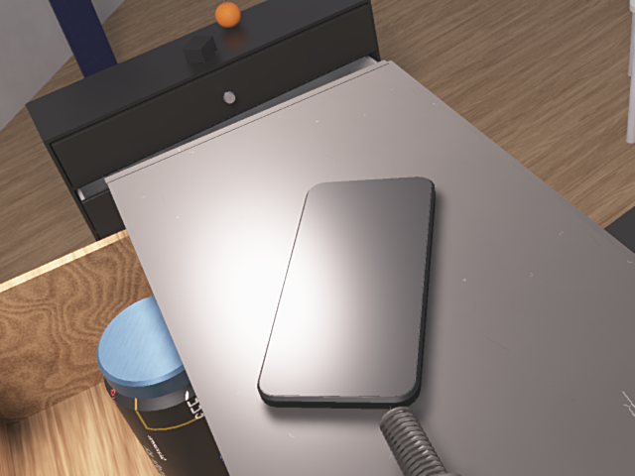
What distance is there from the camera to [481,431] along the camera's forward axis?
32.6cm

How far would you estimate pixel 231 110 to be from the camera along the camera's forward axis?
189.4cm

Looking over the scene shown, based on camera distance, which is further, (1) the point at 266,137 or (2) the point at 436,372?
(1) the point at 266,137

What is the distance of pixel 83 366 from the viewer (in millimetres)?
585

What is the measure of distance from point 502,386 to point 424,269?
76 mm

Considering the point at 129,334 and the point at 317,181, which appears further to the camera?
the point at 317,181

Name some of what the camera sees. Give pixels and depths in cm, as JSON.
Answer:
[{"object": "phone", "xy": [353, 298], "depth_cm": 38.6}]

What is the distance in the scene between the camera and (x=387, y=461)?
12.79 inches

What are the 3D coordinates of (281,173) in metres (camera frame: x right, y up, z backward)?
(-0.023, 0.041, -0.491)

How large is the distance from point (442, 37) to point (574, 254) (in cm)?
286.6

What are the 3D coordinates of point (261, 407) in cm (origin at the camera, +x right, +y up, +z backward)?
(-2.6, -7.8, -35.9)

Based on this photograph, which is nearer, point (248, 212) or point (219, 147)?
point (248, 212)

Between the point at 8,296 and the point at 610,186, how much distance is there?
205.6cm

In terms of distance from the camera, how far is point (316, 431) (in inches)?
13.50

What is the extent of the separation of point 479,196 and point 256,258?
5.13 inches

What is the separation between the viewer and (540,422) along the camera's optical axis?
1.061ft

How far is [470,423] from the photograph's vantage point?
12.99 inches

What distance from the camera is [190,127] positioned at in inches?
73.41
